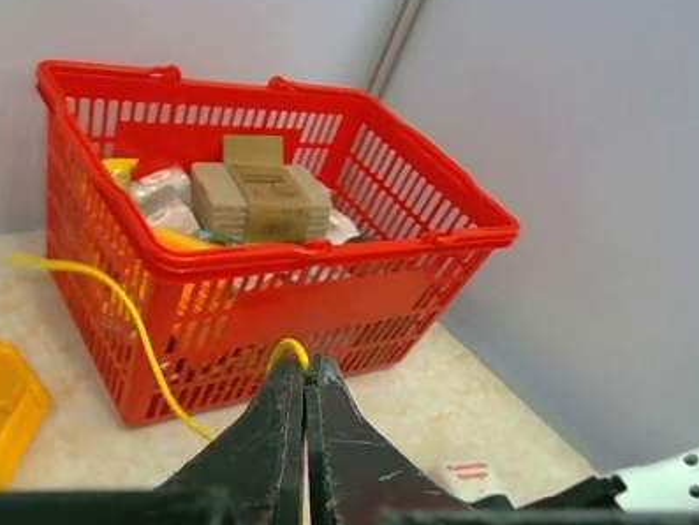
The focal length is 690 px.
* **the spot at (395, 381) or the spot at (196, 418) in front:** the spot at (196, 418)
* **the spot at (7, 347) distance from lens:** 57.1cm
* **front-most of the spot at (122, 309), the spot at (654, 291):** the spot at (122, 309)
* **distant one of the spot at (286, 478), the spot at (525, 245):** the spot at (525, 245)
* **the spot at (654, 291) / the spot at (7, 347) distance:** 72.4cm
* **d(the spot at (525, 245), the spot at (286, 478)):** 92.1cm
* **est. distance the spot at (395, 381) to the spot at (196, 418):** 27.5cm
